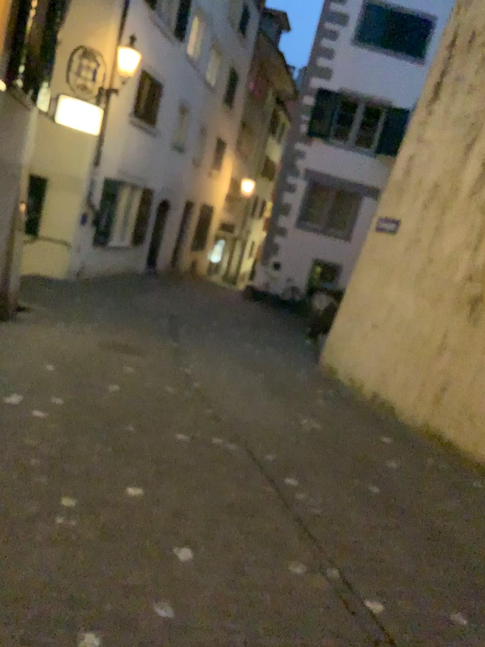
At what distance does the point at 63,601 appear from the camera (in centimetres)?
205

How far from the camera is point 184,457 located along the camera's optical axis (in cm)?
395

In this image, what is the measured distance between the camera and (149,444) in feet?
13.2

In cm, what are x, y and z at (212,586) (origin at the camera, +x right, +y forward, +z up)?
(-13, 240, -119)

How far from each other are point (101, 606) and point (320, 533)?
154 centimetres

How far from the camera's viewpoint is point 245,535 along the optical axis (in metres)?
2.96

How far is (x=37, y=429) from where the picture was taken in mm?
3695

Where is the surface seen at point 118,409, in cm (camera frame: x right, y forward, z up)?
(-105, 468, -80)

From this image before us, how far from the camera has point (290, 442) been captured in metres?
4.97

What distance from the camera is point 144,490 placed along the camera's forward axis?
320 cm

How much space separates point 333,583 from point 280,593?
13.7 inches

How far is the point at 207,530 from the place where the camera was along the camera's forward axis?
290 centimetres

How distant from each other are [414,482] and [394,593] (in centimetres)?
189

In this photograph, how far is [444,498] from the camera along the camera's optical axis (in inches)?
169

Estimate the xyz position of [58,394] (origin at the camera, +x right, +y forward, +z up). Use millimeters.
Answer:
(-1547, 4598, -655)
